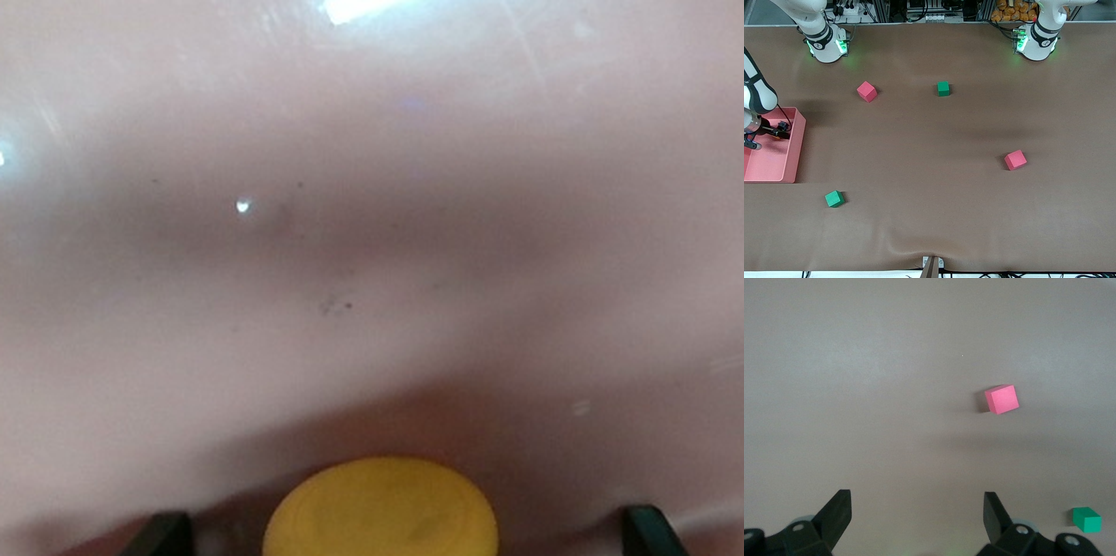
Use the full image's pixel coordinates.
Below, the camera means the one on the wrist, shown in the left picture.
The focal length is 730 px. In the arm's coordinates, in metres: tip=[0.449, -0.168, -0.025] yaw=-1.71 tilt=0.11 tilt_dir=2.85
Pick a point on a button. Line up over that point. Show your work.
Button: pixel (381, 546)
Going straight down, the gripper lands at: (412, 521)
Offset right in the picture ≈ -0.002 m
Offset up in the picture ≈ 0.018 m, after correcting for the viewing angle (in raw pixels, the point is below the landing spot)
Picture right, in the arm's axes = (cos(yaw), sin(yaw)) = (cos(-1.71), sin(-1.71)) = (-0.139, -0.990)
Picture up, in the arm's axes = (-sin(yaw), cos(yaw)) = (0.990, -0.139)
Move = offset right × picture right + offset up × picture up = -0.002 × (-0.139, -0.990) + 0.018 × (0.990, -0.139) = (0.018, -0.001) m
Target = tip + move = (0.449, -0.168) + (0.018, -0.001) = (0.467, -0.169) m
Distance to move = √(0.018² + (-0.001)²) = 0.018 m
Already lined up (within 0.02 m)? 0.018 < 0.02, so yes
